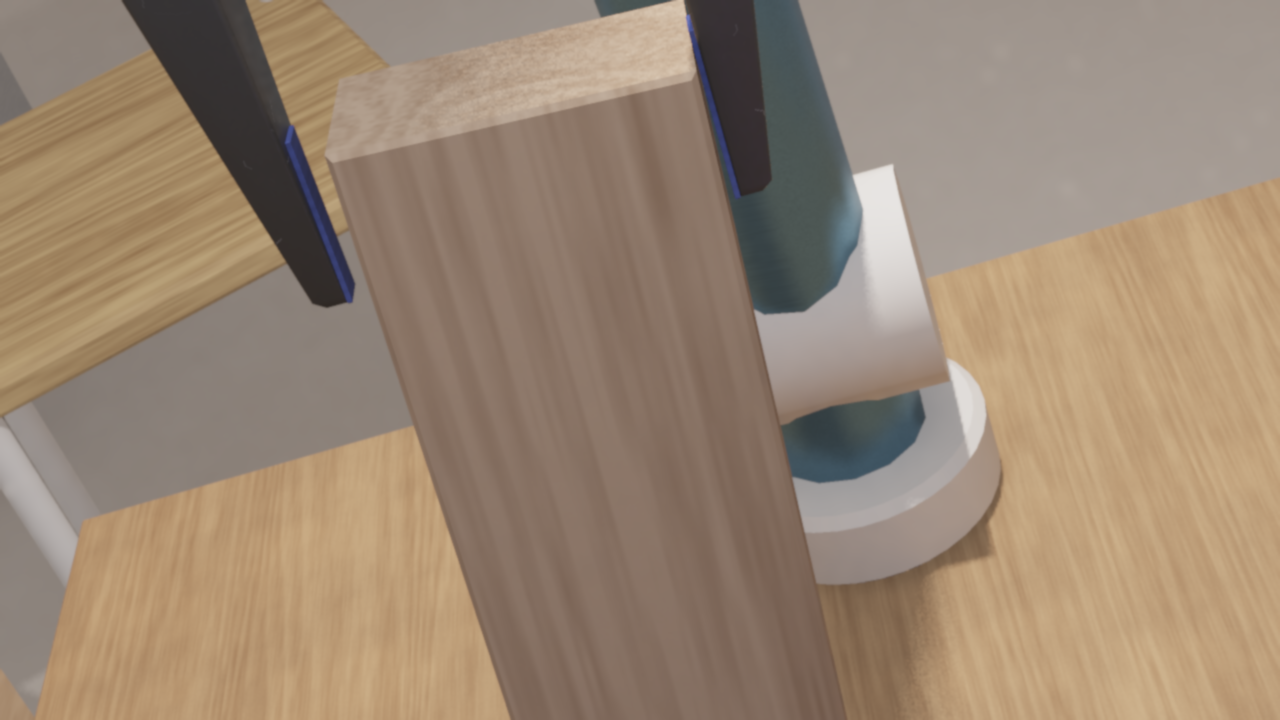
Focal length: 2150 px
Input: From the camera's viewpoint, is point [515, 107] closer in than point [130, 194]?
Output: Yep.
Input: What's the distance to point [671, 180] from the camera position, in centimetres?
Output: 31.9
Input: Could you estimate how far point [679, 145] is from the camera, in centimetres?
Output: 31.7
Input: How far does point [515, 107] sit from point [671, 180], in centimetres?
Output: 2.5
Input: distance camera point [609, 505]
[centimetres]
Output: 34.7
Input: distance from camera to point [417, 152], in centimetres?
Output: 31.5
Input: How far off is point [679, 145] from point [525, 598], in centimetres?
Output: 8.5
